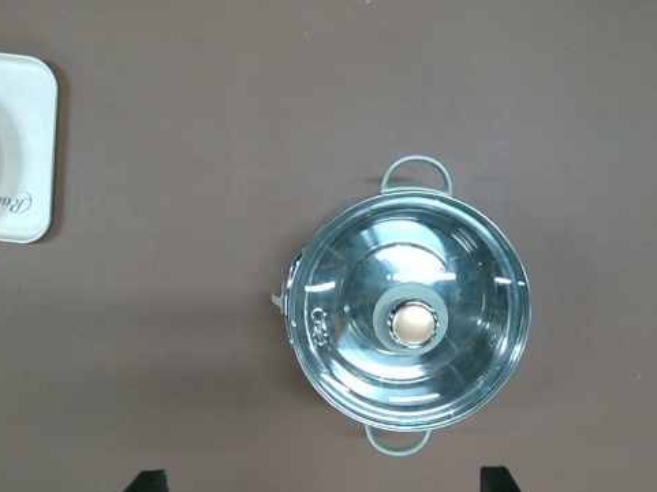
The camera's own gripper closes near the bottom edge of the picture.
Operator: how far sideways is the pot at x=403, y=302 from the tool tip
Use a full sentence.
Robot: The sideways correction needed to align the end effector with the pot is 5.3 centimeters right.
Operator: Report the distance the pot lies ahead of the fingertips along the gripper's heading. Use a full sentence.
Robot: For the fingertips to be even with the pot, the arm must advance 31.6 centimeters.
Operator: In the wrist cam view, is the pot up or down from where the gripper points, and by how much? Use a full sentence.
Robot: To bring the jaws onto the pot vertically in the wrist view, the gripper should travel 0.7 centimeters up.
